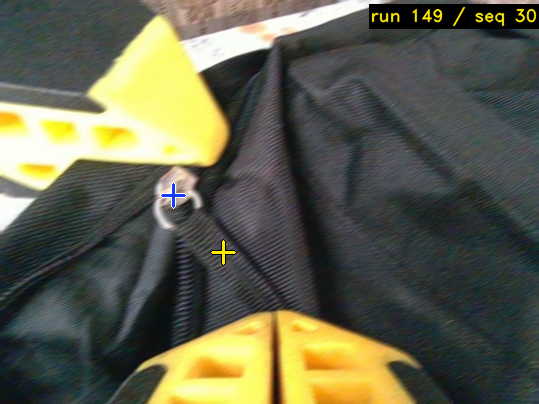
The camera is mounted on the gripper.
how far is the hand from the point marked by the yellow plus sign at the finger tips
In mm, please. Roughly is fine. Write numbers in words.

Twenty-six millimetres

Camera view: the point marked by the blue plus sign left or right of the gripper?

Left

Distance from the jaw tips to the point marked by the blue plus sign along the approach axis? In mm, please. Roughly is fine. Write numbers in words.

Fifteen millimetres

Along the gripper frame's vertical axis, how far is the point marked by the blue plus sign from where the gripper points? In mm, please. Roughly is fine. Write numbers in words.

Thirty-four millimetres up

